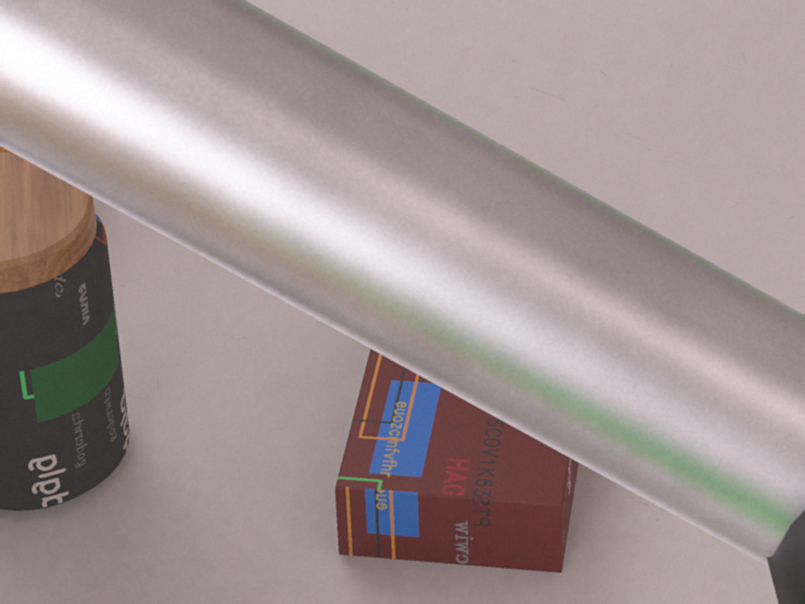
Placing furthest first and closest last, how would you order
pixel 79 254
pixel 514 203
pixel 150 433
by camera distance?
pixel 150 433, pixel 79 254, pixel 514 203

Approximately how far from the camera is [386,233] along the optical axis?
57.1 centimetres

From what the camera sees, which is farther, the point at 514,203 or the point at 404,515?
the point at 404,515

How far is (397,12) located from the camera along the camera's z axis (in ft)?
4.617

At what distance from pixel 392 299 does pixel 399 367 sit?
550 mm

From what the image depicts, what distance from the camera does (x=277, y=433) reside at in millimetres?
1151

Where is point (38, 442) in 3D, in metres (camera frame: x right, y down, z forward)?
(-0.143, 0.055, 1.090)

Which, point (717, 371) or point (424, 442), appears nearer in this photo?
point (717, 371)

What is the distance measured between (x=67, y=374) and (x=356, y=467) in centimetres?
11.8

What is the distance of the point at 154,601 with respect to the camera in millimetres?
1074

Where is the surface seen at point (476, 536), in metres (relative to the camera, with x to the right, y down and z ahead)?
(0.029, 0.091, 1.074)

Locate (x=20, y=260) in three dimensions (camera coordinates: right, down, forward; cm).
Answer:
(-14.3, -1.6, 104.2)

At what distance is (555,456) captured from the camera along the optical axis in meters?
1.080

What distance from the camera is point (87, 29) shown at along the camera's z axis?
561mm

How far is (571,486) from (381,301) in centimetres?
53.1

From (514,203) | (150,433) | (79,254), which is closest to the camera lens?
(514,203)

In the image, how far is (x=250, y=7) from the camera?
585 mm

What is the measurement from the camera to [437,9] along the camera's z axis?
1408mm

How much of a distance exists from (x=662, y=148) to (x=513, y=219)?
2.418 ft

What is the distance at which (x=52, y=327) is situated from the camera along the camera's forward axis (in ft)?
3.482

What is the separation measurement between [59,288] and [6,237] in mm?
28

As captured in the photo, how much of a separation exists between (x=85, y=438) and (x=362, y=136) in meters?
0.550
